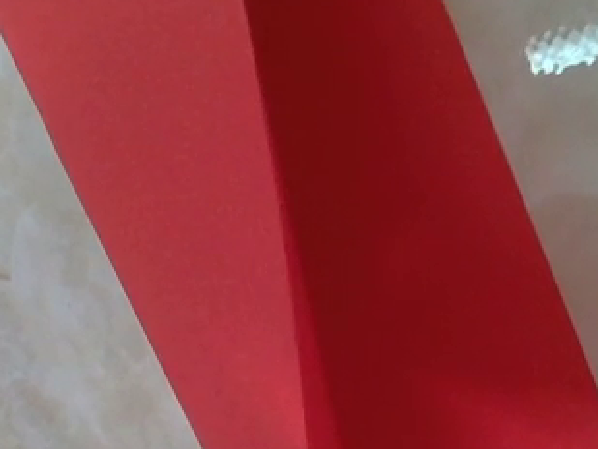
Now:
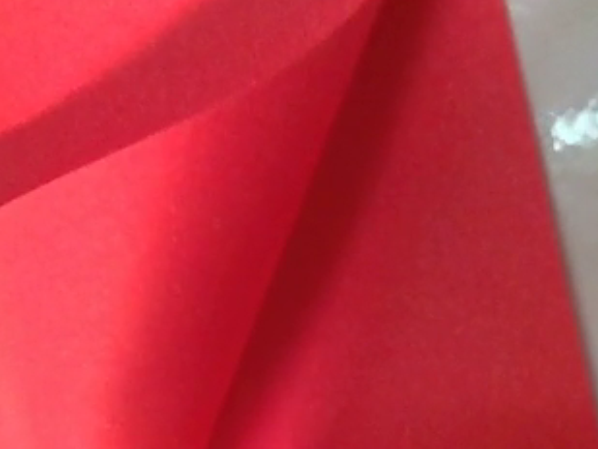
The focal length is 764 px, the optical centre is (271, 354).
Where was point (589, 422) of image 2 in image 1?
[591, 394]
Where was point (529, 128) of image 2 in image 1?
[521, 206]
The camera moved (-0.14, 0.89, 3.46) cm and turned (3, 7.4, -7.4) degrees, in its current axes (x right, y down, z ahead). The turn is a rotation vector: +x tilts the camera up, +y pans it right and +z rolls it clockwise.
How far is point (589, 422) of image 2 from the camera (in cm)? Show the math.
In image 1: (591, 394)
Lens distortion: small
Without the rotation = (591, 394) rotated by (-3, -7.4, 7.4) degrees = (472, 465)
Shift in x = 472 - 589 = -117 px
Pixels from centre = 472 - 271 = 201 px
Depth = (focal length * move right - pixels from centre * move ahead) / shift = (764 * (-0.14) - 201 * 3.46) / (-117) = (-106.96 - 695.46) / (-117) = -802.42 / (-117) = 6.9 cm
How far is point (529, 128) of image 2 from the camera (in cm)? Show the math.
In image 1: (521, 206)
Lens distortion: small
Without the rotation = (521, 206) rotated by (-3, -7.4, 7.4) degrees = (428, 277)
Shift in y = 277 - 128 = 149 px
Pixels from centre = 277 - 354 = -77 px
Depth = (focal length * move down - pixels from centre * move ahead) / shift = (764 * 0.89 - (-77) * 3.46) / 149 = (679.96 - (-266.42)) / 149 = 946.38 / 149 = 6.4 cm
